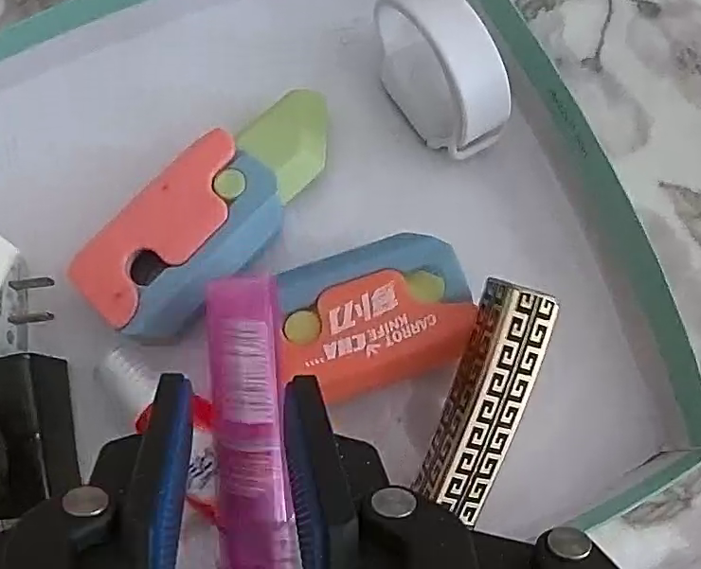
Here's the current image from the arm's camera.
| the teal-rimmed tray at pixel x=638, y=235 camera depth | 16.8 cm |
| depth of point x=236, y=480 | 12.1 cm |
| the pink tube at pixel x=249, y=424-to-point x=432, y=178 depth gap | 7.2 cm |
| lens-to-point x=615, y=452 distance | 17.6 cm |
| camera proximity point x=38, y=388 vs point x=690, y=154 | Point x=38, y=388 |
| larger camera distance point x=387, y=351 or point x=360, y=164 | Point x=360, y=164 |
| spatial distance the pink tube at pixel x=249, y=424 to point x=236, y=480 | 1.3 cm |
